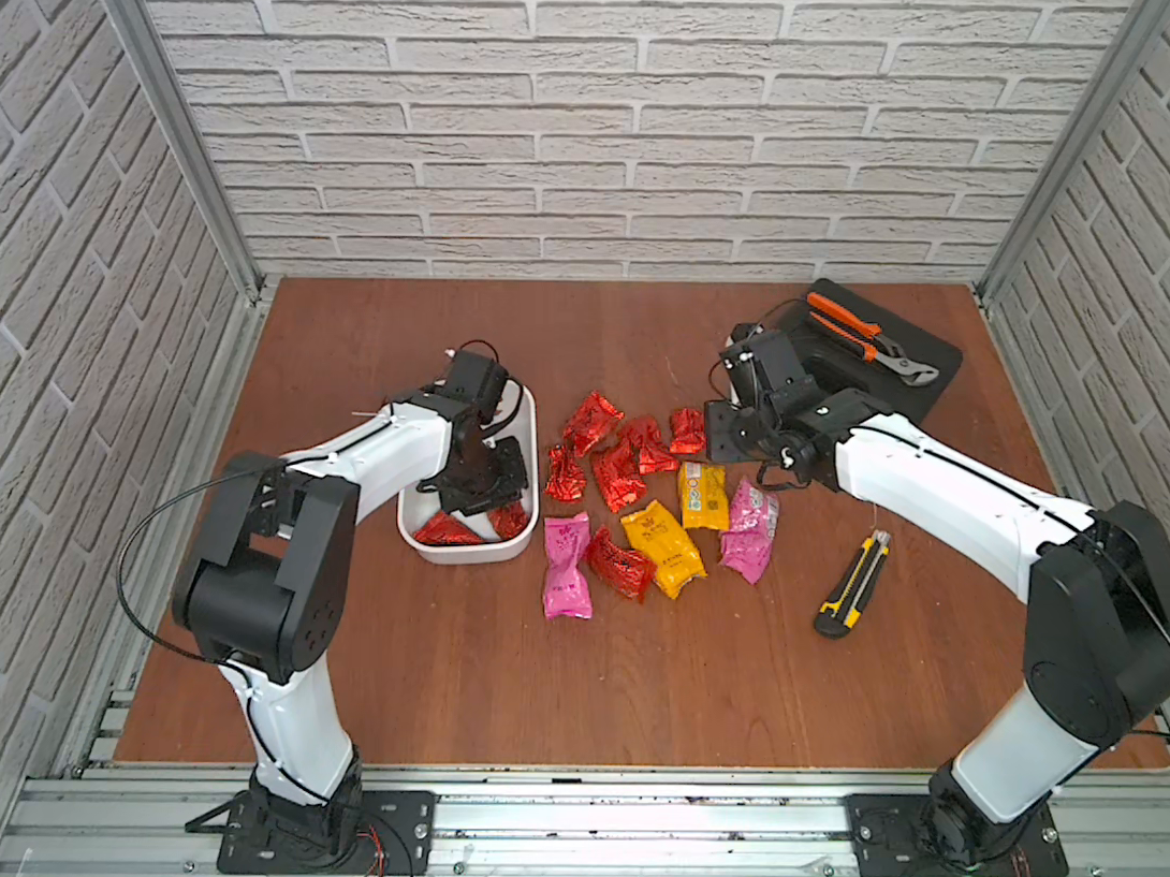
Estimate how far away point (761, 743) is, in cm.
81.4
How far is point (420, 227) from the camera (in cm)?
119.3
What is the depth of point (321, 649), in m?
0.524
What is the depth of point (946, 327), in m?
1.199
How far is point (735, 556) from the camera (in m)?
0.917
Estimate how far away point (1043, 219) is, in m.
1.127
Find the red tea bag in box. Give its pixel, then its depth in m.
(593, 420), 1.036 m
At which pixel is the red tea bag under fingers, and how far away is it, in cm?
(643, 435), 102.1 cm
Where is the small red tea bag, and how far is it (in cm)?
(631, 574), 89.2 cm
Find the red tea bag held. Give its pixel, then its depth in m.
(564, 482), 0.981 m
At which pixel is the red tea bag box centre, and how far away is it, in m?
(616, 469), 0.987 m
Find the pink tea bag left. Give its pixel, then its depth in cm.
(567, 582), 87.4 cm
